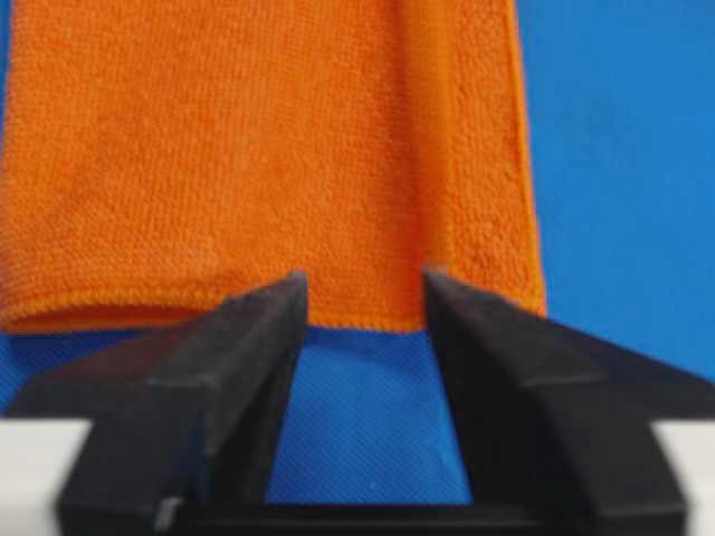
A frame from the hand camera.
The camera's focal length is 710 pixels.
| the towel @ x=257, y=144 distance from viewpoint | 19.6 centimetres |
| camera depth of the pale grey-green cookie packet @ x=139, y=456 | not in the image |
| closer: the spot at x=569, y=334 or the spot at x=340, y=255 | the spot at x=569, y=334 |
| the spot at x=55, y=105 camera depth | 19.4 centimetres |
